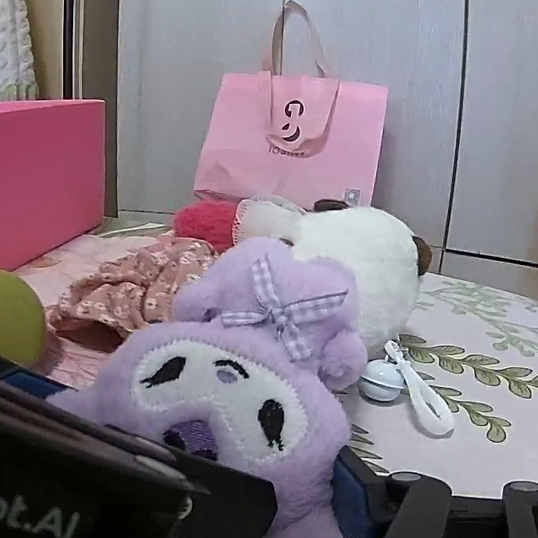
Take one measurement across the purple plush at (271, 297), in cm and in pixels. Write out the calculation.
Physical size ≈ 4.8 cm
Edges: (208, 270), (359, 336)
Size in pixels = √((359 − 208)² + (336 − 270)²) = 165 px
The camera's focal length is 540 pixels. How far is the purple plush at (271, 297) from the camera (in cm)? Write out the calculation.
Distance = focal length × physical size ÷ size in pixels = 540 × 4.8 ÷ 165 = 15.7 cm
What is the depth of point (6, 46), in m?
1.05
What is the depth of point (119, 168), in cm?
114.1
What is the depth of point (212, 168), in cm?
94.0
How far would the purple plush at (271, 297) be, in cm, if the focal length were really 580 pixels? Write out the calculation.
Distance = focal length × physical size ÷ size in pixels = 580 × 4.8 ÷ 165 = 16.9 cm
